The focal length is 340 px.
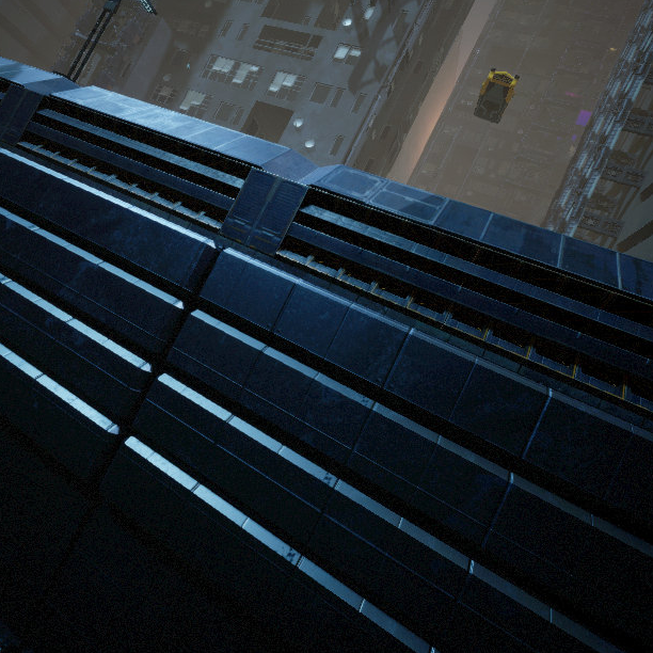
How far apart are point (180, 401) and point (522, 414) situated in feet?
12.9

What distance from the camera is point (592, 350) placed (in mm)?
3790

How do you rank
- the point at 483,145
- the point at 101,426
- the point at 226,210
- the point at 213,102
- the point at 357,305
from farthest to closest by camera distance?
the point at 483,145, the point at 213,102, the point at 226,210, the point at 101,426, the point at 357,305

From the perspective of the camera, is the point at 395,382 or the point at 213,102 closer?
the point at 395,382

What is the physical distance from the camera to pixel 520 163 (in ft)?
137

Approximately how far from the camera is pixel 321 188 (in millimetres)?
5012

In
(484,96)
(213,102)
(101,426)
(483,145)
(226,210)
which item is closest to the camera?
(101,426)

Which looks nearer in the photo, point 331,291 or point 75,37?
point 331,291

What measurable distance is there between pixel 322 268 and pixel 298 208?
0.99 meters

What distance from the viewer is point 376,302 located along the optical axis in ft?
16.0

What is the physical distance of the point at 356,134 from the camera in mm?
21039

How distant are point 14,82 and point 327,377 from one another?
29.7 ft

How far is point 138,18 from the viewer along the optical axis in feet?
80.9

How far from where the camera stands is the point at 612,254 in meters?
4.42

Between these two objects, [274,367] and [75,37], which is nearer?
[274,367]

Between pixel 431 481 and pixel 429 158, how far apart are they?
50.2 m

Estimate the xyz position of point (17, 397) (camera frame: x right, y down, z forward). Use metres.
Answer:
(-4.48, 1.03, 4.94)

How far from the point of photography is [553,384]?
3.80 metres

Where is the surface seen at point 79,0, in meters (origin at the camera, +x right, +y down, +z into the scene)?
(-25.75, -33.93, 35.88)

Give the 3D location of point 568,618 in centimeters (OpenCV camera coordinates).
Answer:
(224, 270, 314)

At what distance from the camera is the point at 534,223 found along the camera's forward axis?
3985cm

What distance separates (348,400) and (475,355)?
4.84 ft

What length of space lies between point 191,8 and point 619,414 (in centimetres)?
3569
